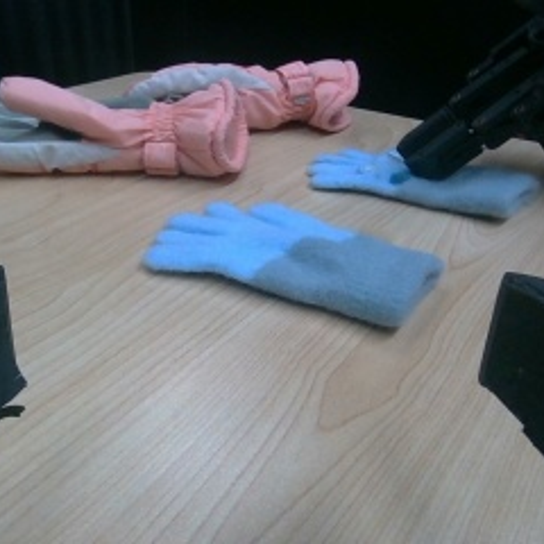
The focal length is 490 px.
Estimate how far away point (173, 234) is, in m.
0.259
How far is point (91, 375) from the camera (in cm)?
18.4
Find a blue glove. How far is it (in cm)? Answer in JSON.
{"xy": [483, 191], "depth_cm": 29.5}
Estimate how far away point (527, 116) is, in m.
0.272
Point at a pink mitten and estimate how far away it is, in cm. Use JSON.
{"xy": [300, 91], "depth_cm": 40.4}
